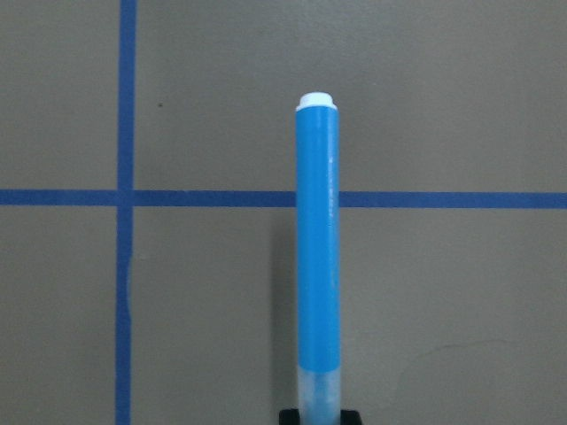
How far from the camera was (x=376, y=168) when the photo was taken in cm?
25.4

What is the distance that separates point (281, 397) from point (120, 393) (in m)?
0.10

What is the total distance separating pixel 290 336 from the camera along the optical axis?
0.857ft

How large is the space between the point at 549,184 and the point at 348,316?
15.1 centimetres

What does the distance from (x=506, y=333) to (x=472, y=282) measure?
40 millimetres

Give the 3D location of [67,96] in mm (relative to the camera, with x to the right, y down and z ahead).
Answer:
(-133, -71, 251)

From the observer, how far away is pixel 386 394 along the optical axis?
10.40 inches

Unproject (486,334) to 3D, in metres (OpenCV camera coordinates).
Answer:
(0.130, 0.079, 0.262)

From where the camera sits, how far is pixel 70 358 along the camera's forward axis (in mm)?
262

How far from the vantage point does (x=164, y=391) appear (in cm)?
26.3

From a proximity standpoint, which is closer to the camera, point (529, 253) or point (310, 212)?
point (310, 212)

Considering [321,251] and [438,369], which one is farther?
[438,369]

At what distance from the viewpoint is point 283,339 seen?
0.857ft

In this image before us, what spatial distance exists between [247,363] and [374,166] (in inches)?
5.86

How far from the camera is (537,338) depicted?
0.859ft

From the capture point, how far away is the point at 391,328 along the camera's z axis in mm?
261

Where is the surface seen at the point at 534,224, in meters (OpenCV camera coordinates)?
(0.158, 0.008, 0.257)

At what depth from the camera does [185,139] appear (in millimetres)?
253

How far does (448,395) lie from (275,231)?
0.15 meters

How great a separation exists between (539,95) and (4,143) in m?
0.33

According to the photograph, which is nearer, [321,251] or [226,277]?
[321,251]
